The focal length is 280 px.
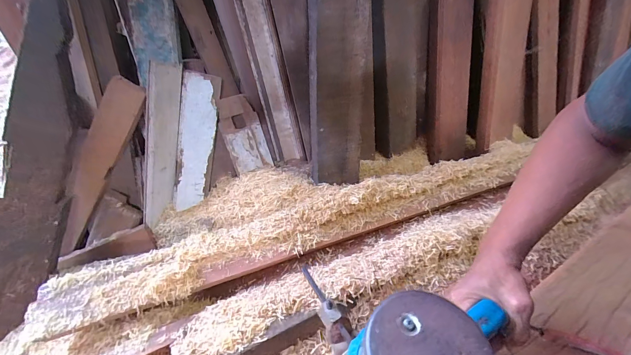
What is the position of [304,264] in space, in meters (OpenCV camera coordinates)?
(-0.032, 0.252, 0.805)

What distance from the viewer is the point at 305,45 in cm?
88.2

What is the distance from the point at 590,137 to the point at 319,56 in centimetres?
58.9

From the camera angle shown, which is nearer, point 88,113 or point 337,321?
point 337,321

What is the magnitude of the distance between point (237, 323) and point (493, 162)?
3.250ft

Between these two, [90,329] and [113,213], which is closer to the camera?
[90,329]

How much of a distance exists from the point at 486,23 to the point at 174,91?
1.087m

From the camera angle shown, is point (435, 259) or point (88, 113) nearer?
point (435, 259)

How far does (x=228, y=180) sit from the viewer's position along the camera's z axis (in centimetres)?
97.7

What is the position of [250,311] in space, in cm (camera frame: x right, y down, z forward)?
(-14.8, 30.3, 63.3)

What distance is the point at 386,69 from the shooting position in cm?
98.3

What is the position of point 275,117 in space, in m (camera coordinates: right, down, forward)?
(-0.142, -0.214, 0.990)

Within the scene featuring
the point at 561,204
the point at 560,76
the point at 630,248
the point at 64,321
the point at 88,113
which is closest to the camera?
the point at 561,204

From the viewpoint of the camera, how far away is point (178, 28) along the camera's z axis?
84.6 cm

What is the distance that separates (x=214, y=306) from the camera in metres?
0.674

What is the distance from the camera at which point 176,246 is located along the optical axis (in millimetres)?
752

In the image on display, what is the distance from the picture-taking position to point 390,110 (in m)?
1.068

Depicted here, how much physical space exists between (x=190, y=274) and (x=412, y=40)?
1048 millimetres

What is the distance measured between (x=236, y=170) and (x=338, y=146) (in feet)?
1.173

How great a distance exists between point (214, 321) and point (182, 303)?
0.555ft

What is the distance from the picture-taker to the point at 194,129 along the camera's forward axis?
88.3 cm

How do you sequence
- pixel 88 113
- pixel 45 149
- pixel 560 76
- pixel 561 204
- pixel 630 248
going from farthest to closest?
pixel 560 76 → pixel 88 113 → pixel 45 149 → pixel 630 248 → pixel 561 204

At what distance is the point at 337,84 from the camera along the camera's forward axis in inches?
31.13
